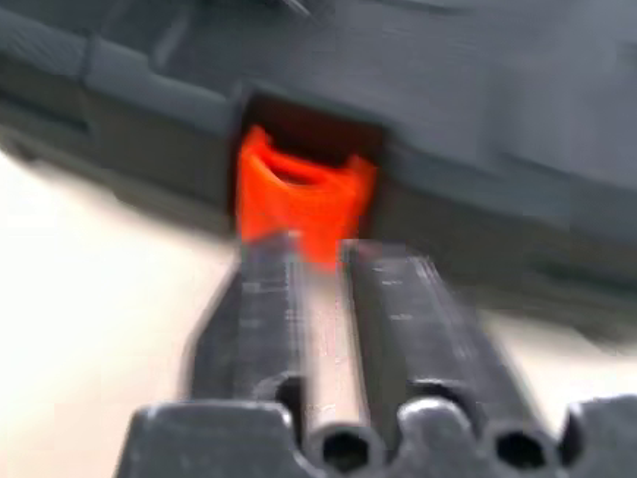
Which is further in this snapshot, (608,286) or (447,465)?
(608,286)

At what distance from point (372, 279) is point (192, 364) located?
0.031 metres

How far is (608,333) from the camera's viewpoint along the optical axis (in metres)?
0.157

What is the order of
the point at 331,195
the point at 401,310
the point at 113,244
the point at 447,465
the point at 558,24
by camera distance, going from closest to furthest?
the point at 447,465, the point at 401,310, the point at 331,195, the point at 558,24, the point at 113,244

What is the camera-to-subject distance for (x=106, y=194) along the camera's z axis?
0.602ft

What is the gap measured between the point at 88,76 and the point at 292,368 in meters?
0.093

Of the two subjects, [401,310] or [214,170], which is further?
[214,170]

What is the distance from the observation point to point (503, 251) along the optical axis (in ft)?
0.437

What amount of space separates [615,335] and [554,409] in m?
0.026

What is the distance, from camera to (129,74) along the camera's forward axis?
12.8cm

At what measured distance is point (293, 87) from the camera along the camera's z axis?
0.129 meters

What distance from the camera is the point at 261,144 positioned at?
13.2cm

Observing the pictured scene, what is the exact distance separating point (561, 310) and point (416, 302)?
0.079m

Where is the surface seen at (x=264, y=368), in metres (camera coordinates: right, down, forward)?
(-0.006, 0.016, 0.069)

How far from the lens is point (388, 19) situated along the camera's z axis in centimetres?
14.4

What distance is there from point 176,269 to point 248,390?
0.112m

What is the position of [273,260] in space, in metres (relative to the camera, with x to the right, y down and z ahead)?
(-0.007, 0.003, 0.090)

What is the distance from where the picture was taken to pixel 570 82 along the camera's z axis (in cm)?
13.9

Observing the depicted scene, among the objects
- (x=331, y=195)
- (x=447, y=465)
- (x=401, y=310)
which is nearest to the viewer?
(x=447, y=465)

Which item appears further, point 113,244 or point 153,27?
point 113,244

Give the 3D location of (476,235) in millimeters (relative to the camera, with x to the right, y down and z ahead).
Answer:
(35, -1, 131)

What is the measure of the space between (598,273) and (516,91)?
0.045 m

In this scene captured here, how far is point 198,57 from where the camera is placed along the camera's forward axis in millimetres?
131
